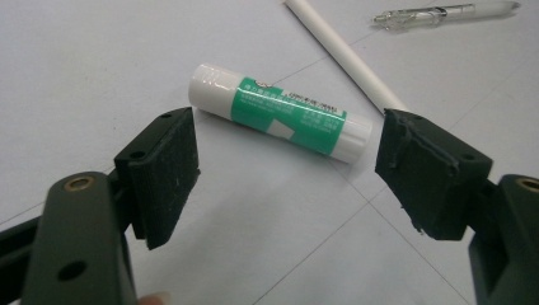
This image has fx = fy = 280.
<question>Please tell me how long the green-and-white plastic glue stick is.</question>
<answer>~9.6 centimeters</answer>
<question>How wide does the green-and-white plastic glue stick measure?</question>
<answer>~2.4 centimeters</answer>
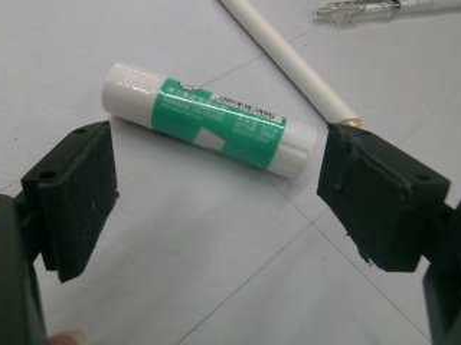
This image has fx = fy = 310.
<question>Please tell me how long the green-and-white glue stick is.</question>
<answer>~9.5 centimeters</answer>
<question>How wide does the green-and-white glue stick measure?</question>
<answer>~2.4 centimeters</answer>
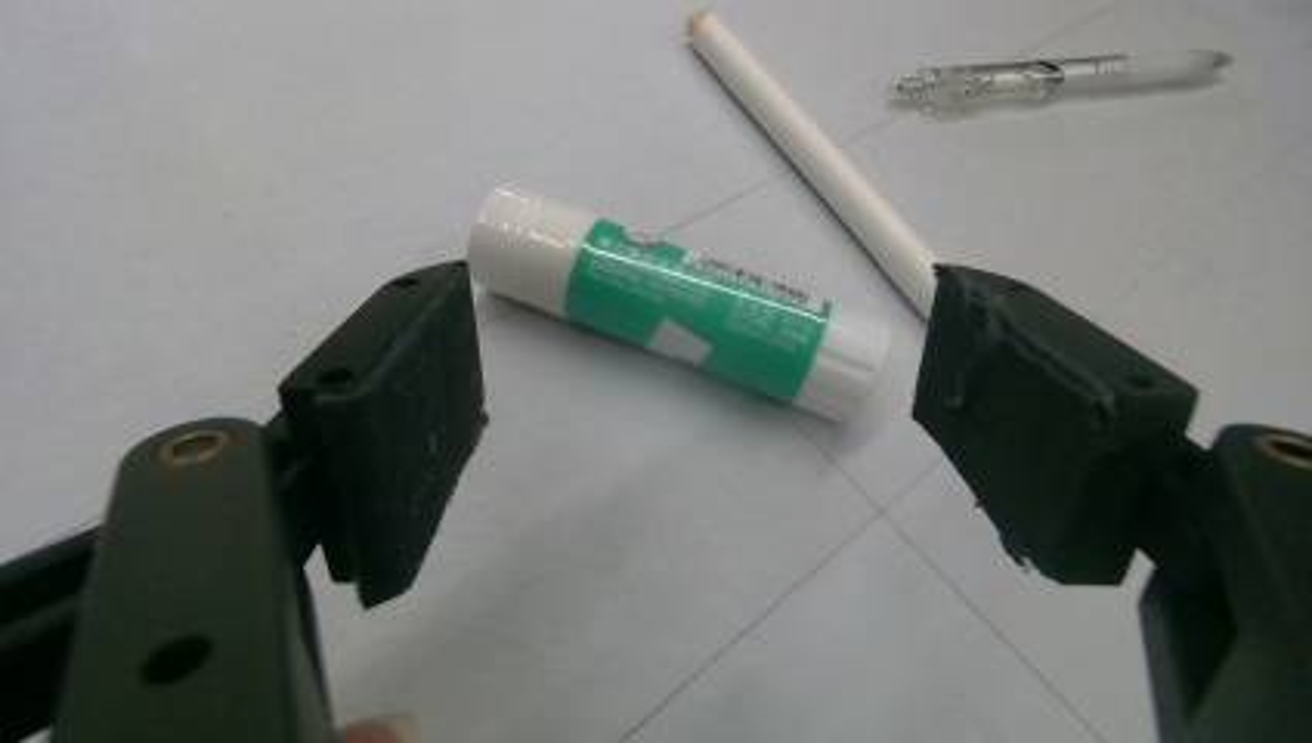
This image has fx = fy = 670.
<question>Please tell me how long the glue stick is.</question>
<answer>~9.4 centimeters</answer>
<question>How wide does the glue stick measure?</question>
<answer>~2.4 centimeters</answer>
